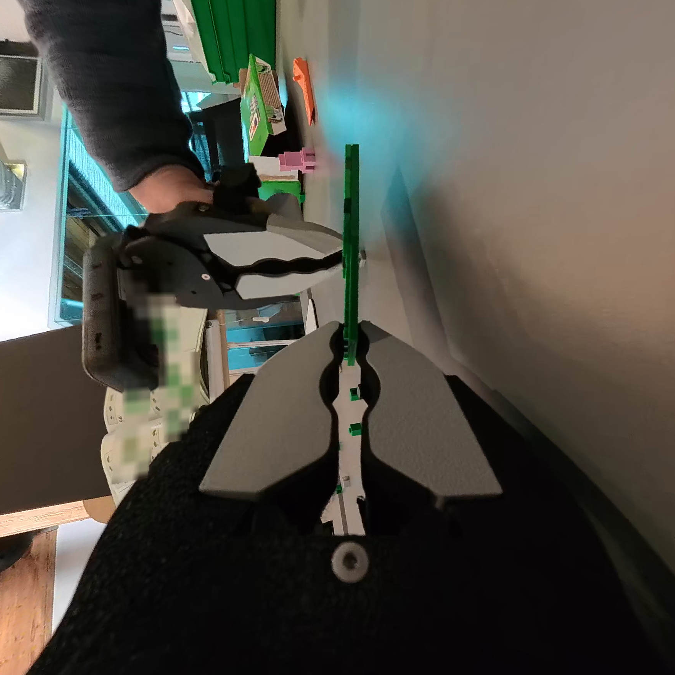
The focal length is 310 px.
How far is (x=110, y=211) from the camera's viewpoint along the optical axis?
14.417 ft

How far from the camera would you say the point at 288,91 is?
50.4cm

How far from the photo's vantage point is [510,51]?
3.16 inches

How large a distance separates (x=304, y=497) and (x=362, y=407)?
20.2 centimetres

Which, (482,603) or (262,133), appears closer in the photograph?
(482,603)

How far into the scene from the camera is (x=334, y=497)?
0.519 m

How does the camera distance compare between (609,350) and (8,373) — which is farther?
(8,373)

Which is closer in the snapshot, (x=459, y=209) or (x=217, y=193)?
(x=459, y=209)

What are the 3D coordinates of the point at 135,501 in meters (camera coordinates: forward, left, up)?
(0.062, 0.040, -0.033)

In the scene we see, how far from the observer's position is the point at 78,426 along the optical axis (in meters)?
0.499

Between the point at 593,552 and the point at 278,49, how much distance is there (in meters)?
0.750

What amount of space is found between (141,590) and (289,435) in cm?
3.7

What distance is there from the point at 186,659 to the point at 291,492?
0.029 metres

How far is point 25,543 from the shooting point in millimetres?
2805

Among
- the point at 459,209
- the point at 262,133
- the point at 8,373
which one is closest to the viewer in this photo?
the point at 459,209

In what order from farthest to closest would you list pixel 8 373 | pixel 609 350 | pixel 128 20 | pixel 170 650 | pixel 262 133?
pixel 8 373, pixel 262 133, pixel 128 20, pixel 609 350, pixel 170 650

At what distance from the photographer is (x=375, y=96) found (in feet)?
0.555

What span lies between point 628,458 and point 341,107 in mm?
266

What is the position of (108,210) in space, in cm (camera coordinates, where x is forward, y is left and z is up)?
(437.3, 308.6, 171.8)

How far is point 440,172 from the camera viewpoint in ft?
0.383

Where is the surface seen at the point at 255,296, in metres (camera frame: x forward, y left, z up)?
(0.250, 0.064, 0.032)

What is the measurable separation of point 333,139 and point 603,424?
28.0cm

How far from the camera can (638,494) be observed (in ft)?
0.194
